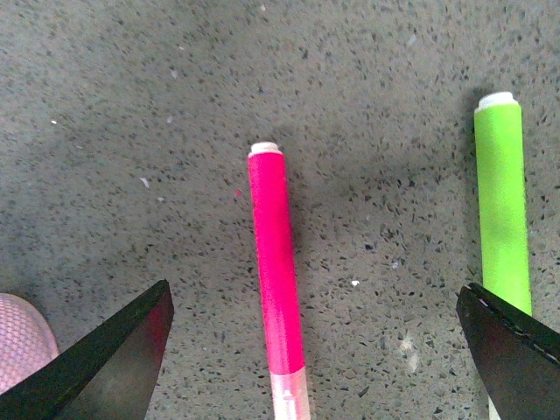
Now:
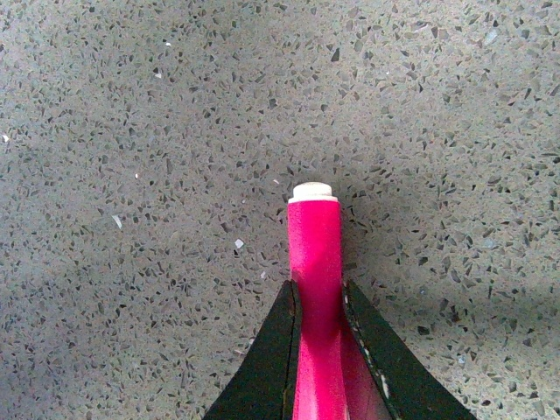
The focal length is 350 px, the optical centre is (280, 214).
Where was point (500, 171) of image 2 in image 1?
[418, 133]
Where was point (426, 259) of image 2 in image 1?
[369, 196]
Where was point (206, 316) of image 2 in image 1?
[214, 247]
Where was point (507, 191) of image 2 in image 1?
[422, 146]
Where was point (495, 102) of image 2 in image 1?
[414, 86]
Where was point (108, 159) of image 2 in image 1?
[136, 136]
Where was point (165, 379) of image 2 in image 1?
[184, 296]
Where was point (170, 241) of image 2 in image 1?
[186, 195]
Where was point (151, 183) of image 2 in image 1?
[171, 152]
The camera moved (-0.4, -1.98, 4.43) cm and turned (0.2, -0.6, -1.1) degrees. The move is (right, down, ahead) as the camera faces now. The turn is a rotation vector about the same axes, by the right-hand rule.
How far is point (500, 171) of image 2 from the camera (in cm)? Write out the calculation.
In image 1: (418, 133)
Lens distortion: small
Without the rotation = (418, 133) rotated by (-0.2, 0.6, 1.1) degrees = (424, 137)
Shift in x = 424 - 500 = -76 px
Pixels from centre = 424 - 280 = 144 px
Depth = (focal length * move right - pixels from centre * move ahead) / shift = (350 * (-0.4) - 144 * 4.43) / (-76) = (-140 - 637.92) / (-76) = -777.92 / (-76) = 10.2 cm
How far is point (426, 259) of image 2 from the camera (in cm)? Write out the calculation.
In image 1: (369, 196)
Lens distortion: small
Without the rotation = (369, 196) rotated by (-0.2, 0.6, 1.1) degrees = (373, 199)
Shift in y = 199 - 259 = -60 px
Pixels from centre = 199 - 214 = -15 px
Depth = (focal length * move down - pixels from centre * move ahead) / shift = (350 * (-1.98) - (-15) * 4.43) / (-60) = (-693 - (-66.45)) / (-60) = -626.55 / (-60) = 10.4 cm
